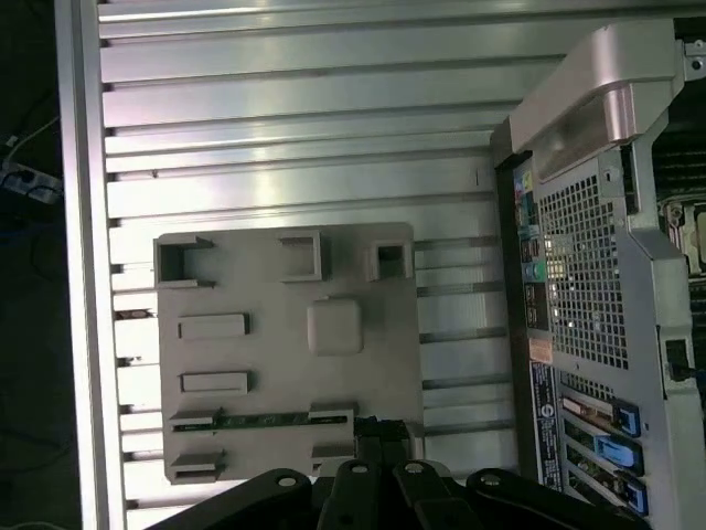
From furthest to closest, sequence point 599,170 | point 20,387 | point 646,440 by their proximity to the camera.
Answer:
point 20,387 > point 599,170 > point 646,440

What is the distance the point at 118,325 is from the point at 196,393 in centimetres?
9.2

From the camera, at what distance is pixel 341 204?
378mm

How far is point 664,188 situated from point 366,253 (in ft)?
0.85

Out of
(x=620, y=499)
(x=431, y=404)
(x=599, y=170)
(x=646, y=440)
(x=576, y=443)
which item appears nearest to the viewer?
(x=646, y=440)

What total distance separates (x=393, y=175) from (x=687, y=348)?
0.801 ft

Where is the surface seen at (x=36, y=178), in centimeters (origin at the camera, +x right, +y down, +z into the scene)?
(-85.0, -25.2, 116.9)

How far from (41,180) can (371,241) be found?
119.2 cm

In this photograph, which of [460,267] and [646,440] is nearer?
[646,440]

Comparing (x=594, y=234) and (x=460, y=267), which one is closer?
(x=594, y=234)

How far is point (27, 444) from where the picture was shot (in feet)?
3.83

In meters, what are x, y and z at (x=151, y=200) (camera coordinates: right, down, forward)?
(-0.172, -0.061, 0.374)

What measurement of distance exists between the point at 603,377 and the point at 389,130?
251mm

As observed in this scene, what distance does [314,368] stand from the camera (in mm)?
364

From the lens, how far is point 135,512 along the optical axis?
363 mm

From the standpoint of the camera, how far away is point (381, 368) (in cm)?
36.7

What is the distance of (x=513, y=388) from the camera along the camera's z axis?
0.36m

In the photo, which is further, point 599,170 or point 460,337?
point 460,337

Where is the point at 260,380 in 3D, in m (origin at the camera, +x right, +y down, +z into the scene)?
(-0.075, 0.090, 0.362)

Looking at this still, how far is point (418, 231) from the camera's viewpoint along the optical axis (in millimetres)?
378

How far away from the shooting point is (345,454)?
351 millimetres

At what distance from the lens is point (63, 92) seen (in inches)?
14.70

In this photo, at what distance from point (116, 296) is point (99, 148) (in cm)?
12.9
